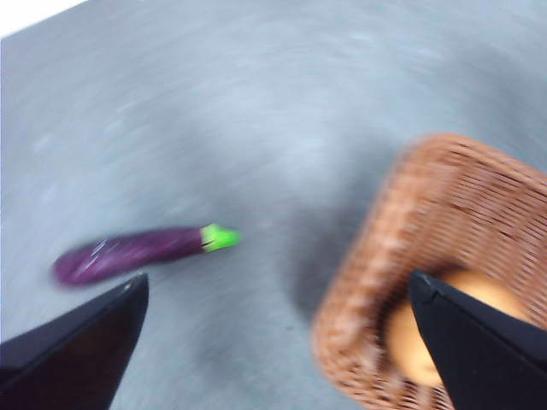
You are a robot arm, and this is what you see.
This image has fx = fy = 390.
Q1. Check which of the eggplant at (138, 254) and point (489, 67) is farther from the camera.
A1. point (489, 67)

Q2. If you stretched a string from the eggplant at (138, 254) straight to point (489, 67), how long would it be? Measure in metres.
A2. about 0.462 m

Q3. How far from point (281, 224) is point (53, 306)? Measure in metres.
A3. about 0.237 m

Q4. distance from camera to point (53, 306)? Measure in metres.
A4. about 0.380 m

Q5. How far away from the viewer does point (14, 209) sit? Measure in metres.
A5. about 0.425 m

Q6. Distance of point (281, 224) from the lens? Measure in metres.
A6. about 0.408 m

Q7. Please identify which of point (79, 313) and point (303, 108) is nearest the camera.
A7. point (79, 313)

